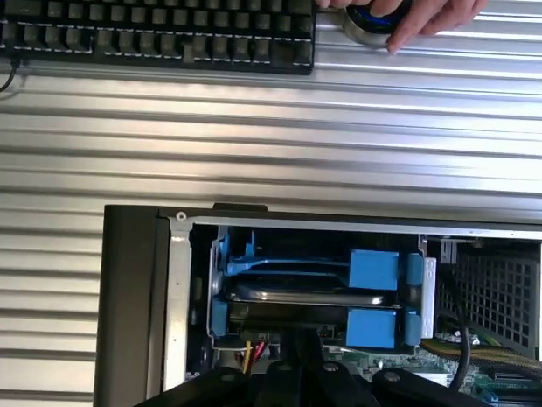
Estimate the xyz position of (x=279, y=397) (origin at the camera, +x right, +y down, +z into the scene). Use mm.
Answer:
(2, 49, 86)

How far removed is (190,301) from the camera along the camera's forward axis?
17.5 centimetres

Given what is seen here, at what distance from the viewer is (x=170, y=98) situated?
35.3cm

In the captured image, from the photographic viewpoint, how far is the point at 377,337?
187 millimetres

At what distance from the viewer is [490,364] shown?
244mm

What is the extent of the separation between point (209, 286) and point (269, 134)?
0.674ft

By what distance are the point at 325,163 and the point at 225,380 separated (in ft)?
0.92

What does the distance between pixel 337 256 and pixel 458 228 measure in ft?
0.24

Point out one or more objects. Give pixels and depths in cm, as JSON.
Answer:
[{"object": "keyboard", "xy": [158, 30], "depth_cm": 32.7}, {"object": "disk", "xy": [311, 297], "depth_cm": 19.5}]

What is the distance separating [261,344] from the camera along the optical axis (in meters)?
0.18

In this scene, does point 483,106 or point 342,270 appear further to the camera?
point 483,106

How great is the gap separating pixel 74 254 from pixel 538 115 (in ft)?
1.65

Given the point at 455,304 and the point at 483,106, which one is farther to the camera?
the point at 483,106

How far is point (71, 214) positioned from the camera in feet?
1.14

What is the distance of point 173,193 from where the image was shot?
0.35m

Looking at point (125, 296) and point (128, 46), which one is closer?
point (125, 296)

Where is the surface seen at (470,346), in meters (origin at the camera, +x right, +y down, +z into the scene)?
(0.146, 0.104, 0.247)

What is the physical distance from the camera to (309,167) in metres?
0.35
